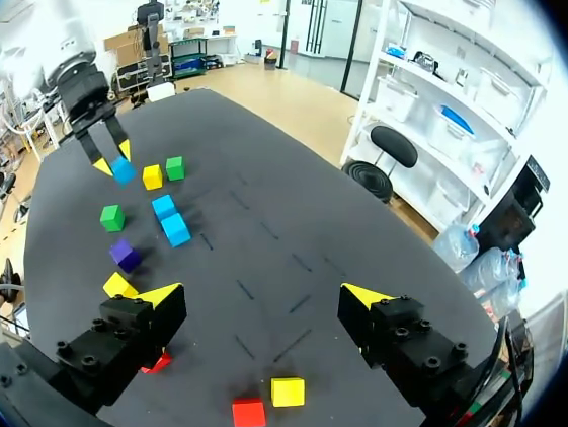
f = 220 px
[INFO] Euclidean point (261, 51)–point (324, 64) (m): 1.58
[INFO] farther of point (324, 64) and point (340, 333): point (324, 64)
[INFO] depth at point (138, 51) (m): 1.92
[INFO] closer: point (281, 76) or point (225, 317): point (225, 317)
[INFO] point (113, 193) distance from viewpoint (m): 0.31
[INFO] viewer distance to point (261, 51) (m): 3.70
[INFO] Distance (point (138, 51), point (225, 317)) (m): 3.70
